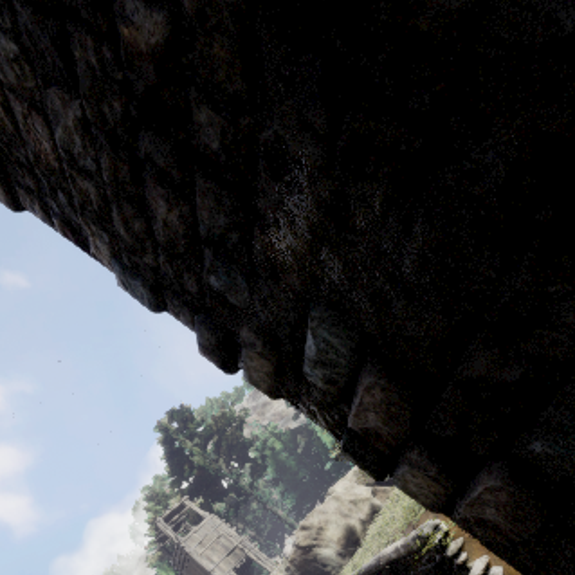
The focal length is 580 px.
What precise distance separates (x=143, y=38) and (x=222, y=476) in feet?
146

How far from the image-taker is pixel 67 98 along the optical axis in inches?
141

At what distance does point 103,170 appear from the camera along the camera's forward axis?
379 centimetres

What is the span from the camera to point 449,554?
29.2 feet

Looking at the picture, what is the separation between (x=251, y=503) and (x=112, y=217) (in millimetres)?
59188

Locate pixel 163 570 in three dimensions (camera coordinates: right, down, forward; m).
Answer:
(-10.32, 23.55, 44.90)

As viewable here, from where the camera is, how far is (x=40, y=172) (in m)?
4.43

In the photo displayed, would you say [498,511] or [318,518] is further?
[318,518]

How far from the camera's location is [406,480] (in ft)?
11.2

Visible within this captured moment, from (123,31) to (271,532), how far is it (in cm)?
7000

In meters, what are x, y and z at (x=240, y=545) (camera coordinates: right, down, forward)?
(-3.17, 17.51, 36.67)

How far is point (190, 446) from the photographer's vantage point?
43.6 m

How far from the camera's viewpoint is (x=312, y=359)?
3330 mm

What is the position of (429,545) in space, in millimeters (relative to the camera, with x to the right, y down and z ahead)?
(2436, 4415, 9107)

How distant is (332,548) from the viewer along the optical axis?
26.5 m

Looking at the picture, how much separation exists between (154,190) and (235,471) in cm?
4589

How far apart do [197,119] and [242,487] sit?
4242 centimetres

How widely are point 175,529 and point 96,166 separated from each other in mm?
40722

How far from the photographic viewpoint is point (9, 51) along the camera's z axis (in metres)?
3.70
